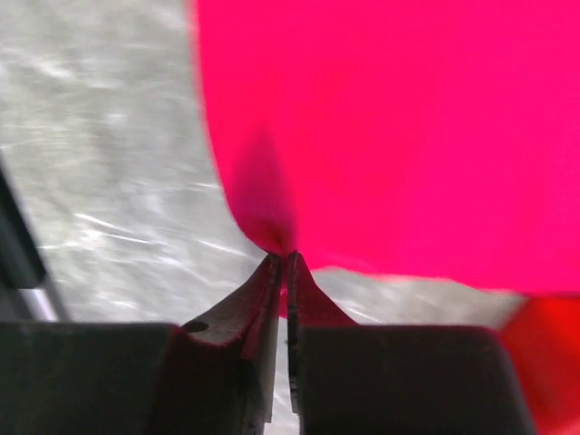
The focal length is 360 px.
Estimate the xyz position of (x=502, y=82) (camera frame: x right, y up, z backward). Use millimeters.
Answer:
(76, 49, -131)

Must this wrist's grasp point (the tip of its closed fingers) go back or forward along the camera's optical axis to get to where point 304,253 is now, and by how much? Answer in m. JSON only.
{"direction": "forward", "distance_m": 0.033}

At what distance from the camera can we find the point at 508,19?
0.385 ft

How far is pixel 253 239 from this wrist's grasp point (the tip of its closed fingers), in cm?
3.5

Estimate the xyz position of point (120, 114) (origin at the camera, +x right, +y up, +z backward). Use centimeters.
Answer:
(-6.7, 3.8, -13.4)

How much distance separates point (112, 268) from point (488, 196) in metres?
0.191

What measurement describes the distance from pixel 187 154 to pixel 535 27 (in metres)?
0.134

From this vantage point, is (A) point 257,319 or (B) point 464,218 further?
(B) point 464,218

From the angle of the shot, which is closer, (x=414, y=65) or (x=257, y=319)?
(x=257, y=319)

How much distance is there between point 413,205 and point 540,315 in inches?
5.02

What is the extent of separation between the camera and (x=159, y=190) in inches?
6.20

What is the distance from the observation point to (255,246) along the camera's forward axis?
0.601 ft

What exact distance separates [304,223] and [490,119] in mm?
90

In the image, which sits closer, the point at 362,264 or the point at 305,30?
the point at 305,30

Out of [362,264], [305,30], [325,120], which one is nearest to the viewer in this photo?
[305,30]

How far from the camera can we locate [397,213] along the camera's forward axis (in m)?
0.169

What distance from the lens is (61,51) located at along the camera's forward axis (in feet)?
0.391

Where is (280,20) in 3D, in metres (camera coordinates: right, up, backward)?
(-0.005, 0.063, -0.115)

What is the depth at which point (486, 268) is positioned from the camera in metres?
0.199

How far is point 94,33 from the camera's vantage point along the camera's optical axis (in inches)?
4.58

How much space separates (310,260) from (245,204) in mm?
49

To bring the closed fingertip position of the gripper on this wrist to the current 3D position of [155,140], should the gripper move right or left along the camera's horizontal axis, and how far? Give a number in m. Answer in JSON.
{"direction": "left", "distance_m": 0.051}

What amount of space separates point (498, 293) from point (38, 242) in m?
0.259

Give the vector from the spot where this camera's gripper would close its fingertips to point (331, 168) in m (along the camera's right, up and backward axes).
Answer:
(0.020, 0.039, -0.002)

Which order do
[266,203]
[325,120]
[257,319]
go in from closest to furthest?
1. [257,319]
2. [325,120]
3. [266,203]

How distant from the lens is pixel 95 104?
0.431 feet

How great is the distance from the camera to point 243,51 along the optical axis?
0.396ft
